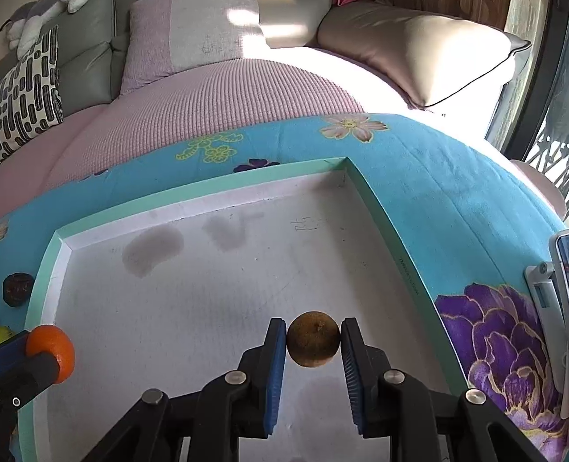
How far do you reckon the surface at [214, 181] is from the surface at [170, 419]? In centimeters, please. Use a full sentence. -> The distance separating the surface at [214, 181] and the surface at [170, 419] is roughly 18.0 cm.
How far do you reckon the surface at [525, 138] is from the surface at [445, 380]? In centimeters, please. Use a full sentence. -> The distance separating the surface at [525, 138] and the surface at [445, 380] is roughly 93.7 cm.
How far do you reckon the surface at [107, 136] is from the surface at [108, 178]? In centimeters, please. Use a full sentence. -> The distance separating the surface at [107, 136] and the surface at [108, 178] is roughly 16.3 cm.
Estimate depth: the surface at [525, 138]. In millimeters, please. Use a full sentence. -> From where the picture was taken, the surface at [525, 138] is about 597 mm away.
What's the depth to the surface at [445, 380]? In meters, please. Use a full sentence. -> The surface at [445, 380] is at a depth of 0.112 m.
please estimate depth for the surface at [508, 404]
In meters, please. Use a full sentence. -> The surface at [508, 404] has a depth from the camera of 0.099 m.
